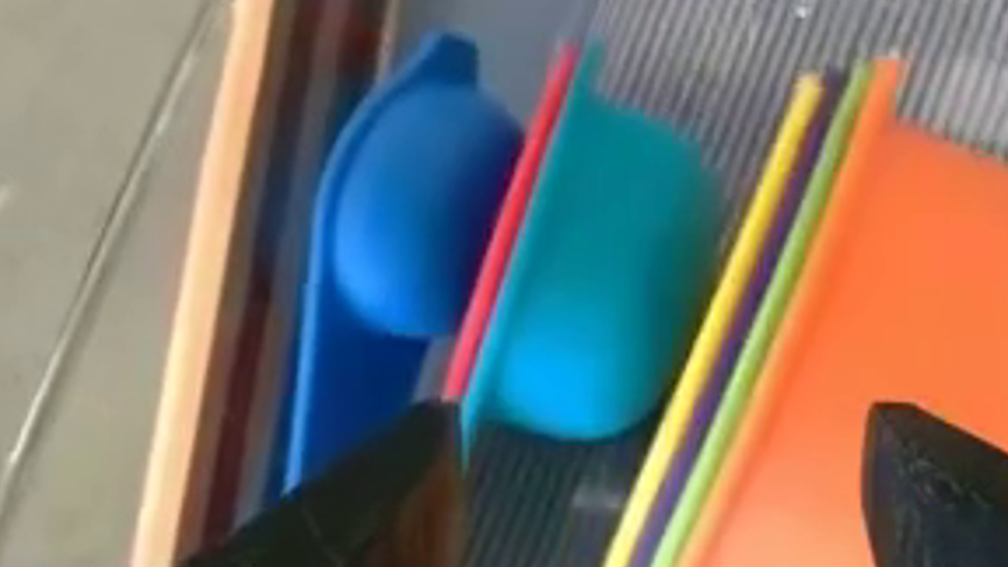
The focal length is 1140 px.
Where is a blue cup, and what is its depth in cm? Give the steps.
Location: (397, 225)
Edges: (313, 244), (466, 294)
Apparent size = sqrt((466 - 313)**2 + (294 - 244)**2) = 161 px
Real size ~ 2.9 cm
Depth = focal length * real size / apparent size = 1140 * 2.9 / 161 = 20.5 cm
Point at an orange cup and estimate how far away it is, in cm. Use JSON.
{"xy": [971, 369], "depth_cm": 17.1}
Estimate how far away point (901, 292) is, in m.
0.174
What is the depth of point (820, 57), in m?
0.240
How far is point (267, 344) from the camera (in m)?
0.255
